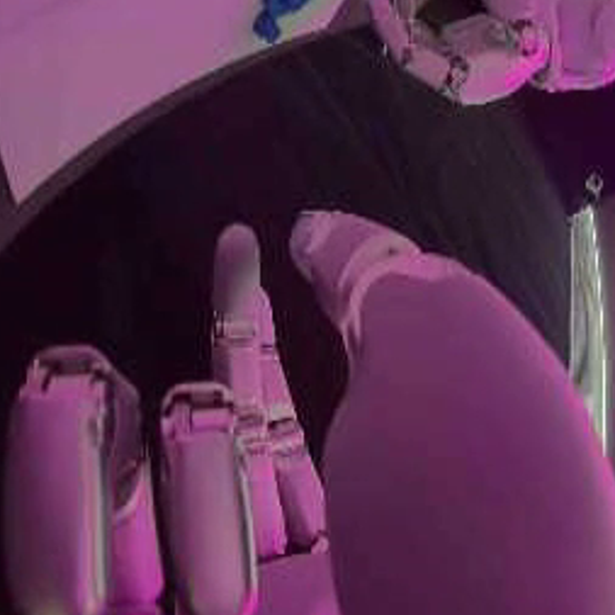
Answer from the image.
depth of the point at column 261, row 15 roughly 25 cm
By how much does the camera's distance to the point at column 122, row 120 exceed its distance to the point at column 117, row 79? roughly 4 cm
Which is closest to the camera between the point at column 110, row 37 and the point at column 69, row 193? the point at column 110, row 37
